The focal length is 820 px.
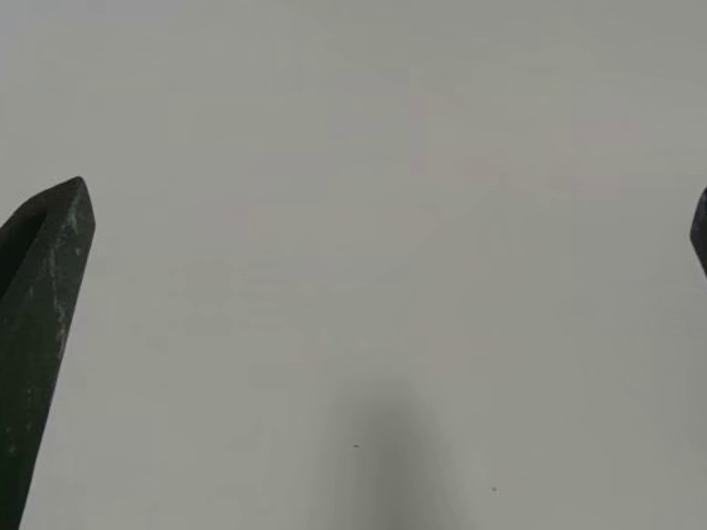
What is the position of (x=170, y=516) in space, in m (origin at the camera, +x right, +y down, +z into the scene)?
(-0.041, 0.056, 0.183)

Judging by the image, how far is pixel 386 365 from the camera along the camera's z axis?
0.212 meters

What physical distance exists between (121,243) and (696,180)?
18.2 cm

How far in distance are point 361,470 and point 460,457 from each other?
0.024m

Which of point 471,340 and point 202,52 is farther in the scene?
point 202,52

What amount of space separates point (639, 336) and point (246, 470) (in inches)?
4.30

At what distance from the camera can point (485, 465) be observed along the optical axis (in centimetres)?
19.4

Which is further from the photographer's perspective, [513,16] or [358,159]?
[513,16]

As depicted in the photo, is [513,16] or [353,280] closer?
[353,280]

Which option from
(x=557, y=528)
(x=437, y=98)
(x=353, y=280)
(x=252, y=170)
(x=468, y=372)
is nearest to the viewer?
(x=557, y=528)

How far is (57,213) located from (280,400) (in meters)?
0.106

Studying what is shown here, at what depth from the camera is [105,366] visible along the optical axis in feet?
0.688

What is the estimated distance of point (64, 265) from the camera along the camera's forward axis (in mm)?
109

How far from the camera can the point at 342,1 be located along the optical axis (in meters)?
0.334

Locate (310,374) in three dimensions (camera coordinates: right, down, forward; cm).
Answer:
(-1.1, 2.8, 20.9)

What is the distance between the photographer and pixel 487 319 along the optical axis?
223mm

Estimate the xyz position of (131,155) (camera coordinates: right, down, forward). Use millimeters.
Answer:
(-74, -36, 265)

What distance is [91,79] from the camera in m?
0.293

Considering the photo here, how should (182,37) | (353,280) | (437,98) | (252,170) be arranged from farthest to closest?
(182,37) > (437,98) > (252,170) > (353,280)

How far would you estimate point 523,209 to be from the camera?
0.828 feet

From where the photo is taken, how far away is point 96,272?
23.1cm

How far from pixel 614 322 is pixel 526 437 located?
0.046 meters
